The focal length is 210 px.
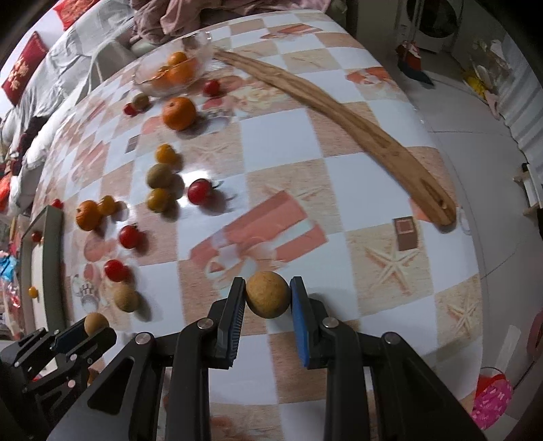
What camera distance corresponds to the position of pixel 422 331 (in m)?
0.113

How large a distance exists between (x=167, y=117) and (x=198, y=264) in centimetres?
15.0

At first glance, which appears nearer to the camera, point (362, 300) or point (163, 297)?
point (362, 300)

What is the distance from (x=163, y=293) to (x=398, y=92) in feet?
1.037

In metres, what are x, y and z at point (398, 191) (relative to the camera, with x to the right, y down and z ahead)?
(0.106, -0.033, 0.142)

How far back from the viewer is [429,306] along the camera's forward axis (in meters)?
0.116

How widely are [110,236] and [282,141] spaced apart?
0.203 meters

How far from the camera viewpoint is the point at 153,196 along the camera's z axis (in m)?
0.158

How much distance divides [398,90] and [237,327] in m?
0.273

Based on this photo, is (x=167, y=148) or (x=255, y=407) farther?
(x=167, y=148)

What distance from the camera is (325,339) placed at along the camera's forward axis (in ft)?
0.229

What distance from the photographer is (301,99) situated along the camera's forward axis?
0.170m

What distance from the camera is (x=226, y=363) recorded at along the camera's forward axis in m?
0.062

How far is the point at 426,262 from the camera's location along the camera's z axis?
0.125 m

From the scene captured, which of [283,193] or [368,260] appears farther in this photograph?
[283,193]

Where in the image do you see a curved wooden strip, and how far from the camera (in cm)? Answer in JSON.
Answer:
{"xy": [339, 112], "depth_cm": 15.4}

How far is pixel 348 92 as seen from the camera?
0.172 meters

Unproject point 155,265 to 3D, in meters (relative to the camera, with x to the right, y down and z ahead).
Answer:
(-0.097, 0.029, 0.163)
